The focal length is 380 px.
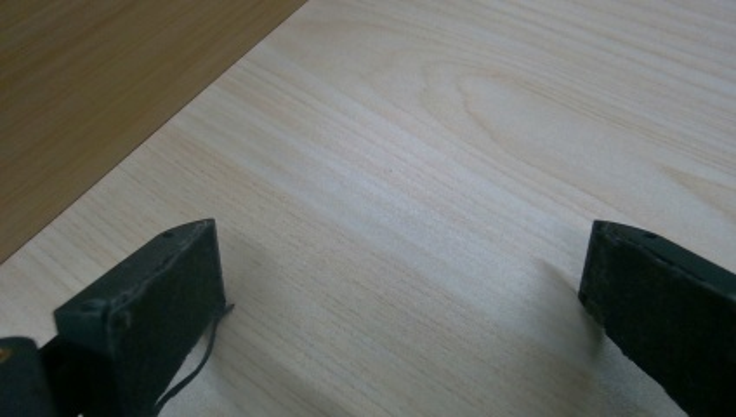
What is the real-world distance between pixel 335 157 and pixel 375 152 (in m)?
0.013

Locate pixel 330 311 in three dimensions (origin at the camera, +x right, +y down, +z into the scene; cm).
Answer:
(-0.9, 2.6, 9.6)

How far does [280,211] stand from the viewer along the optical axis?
4.29 inches

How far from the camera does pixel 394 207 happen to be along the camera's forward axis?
0.109m

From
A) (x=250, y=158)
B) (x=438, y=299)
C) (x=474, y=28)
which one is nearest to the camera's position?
(x=438, y=299)

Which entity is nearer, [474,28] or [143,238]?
[143,238]

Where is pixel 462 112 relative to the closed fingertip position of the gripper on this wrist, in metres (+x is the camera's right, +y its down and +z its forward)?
(0.023, -0.039, 0.013)

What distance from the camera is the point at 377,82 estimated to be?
5.19 inches

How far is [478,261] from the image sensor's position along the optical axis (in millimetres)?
101

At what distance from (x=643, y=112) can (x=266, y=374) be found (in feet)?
0.463

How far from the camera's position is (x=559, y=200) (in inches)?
4.32

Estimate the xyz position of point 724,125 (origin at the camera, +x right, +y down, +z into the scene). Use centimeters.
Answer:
(11.6, -2.7, 12.2)

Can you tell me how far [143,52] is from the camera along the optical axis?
10.5 cm

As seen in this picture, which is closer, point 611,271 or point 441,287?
point 611,271

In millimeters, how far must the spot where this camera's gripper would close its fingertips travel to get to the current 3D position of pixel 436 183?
18

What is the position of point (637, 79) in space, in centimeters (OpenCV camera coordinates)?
(9.6, -4.6, 13.2)

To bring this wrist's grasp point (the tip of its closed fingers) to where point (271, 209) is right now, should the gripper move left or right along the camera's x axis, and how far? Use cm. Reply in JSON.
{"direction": "left", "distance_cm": 3.6}

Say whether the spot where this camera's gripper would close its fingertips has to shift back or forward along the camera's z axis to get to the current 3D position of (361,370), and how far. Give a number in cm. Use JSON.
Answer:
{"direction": "back", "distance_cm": 2.3}

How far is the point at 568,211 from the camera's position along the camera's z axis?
0.355 feet

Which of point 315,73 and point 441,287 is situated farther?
point 315,73

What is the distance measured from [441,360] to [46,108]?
0.114 meters

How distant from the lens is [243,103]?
0.127m

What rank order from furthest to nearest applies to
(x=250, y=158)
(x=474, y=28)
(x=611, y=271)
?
(x=474, y=28) → (x=250, y=158) → (x=611, y=271)

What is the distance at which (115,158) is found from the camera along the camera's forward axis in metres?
0.114

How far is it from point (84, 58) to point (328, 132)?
0.217 ft

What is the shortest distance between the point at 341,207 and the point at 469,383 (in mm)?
56
